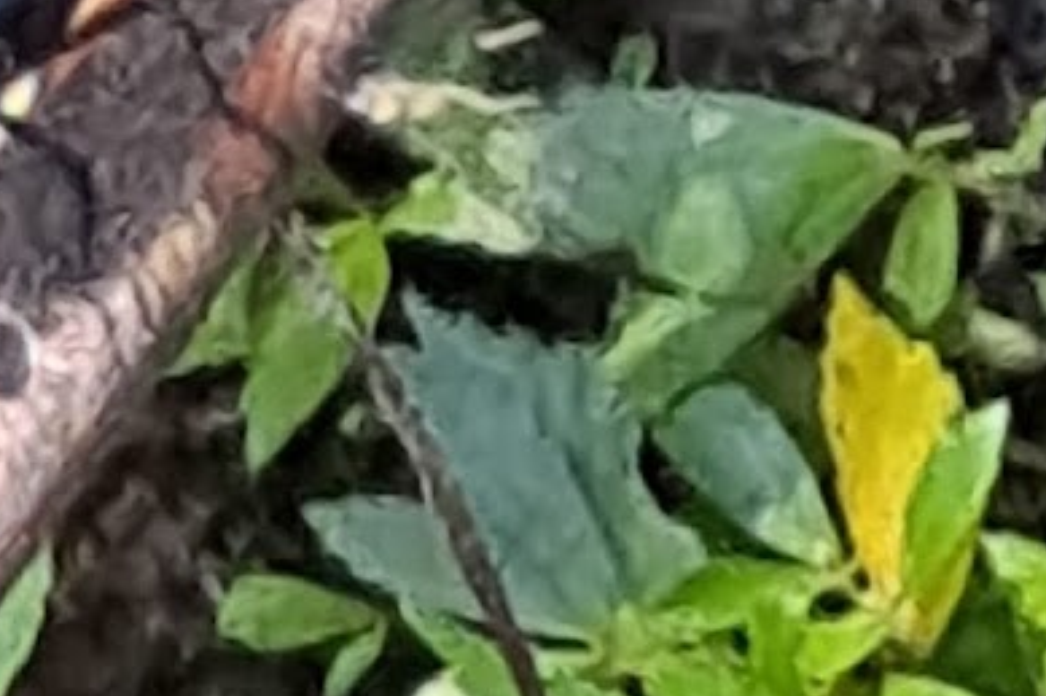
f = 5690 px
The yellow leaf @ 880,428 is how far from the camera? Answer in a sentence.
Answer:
The depth is 8.4 inches.
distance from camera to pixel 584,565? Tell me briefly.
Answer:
8.3 inches or so.
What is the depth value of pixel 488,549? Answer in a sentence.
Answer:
I'd estimate 8.3 inches.
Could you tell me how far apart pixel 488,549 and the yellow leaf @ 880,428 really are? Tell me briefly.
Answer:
0.6 inches or so.
